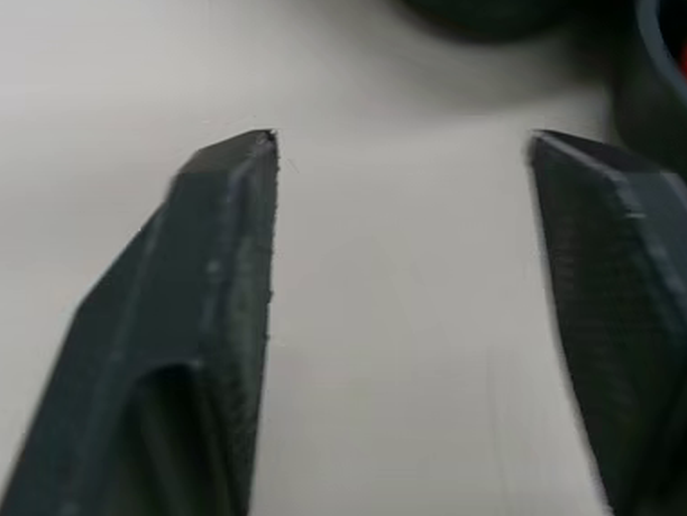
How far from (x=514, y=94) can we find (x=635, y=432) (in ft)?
0.317

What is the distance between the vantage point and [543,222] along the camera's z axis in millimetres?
92

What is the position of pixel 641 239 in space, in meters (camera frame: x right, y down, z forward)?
(0.028, -0.002, 0.065)

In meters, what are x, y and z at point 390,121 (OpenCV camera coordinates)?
(0.010, -0.028, 0.144)

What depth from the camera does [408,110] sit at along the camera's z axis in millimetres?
146

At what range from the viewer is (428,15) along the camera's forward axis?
0.541 ft

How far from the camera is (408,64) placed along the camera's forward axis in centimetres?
15.5

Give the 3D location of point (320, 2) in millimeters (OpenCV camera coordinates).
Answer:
(-6, -62, 169)

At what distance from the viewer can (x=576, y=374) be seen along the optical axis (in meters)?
0.077

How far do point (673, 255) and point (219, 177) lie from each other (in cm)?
4.5

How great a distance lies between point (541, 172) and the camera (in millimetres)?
97

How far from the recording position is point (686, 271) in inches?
2.44

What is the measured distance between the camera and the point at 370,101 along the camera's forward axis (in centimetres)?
14.8

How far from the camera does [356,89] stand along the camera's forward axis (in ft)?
0.495
